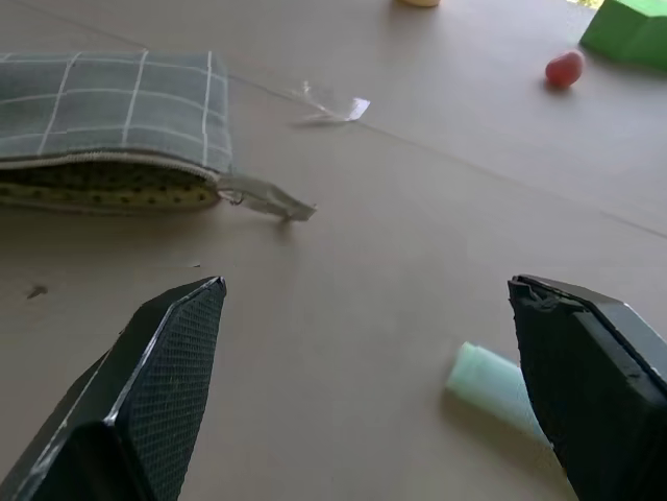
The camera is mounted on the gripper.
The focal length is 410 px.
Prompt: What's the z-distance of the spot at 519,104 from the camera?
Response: 38.0 centimetres

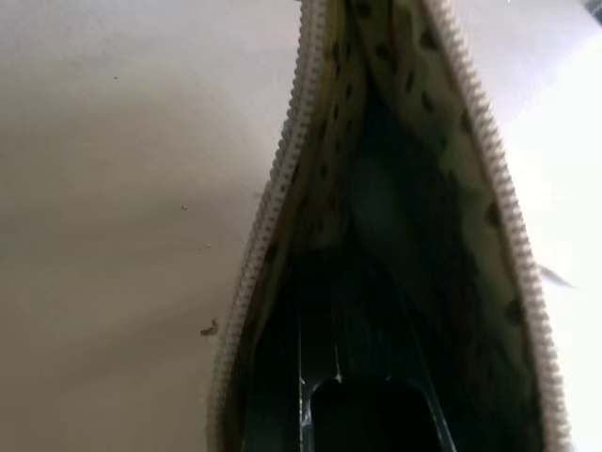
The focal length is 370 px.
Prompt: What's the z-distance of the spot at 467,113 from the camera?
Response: 5.3 centimetres

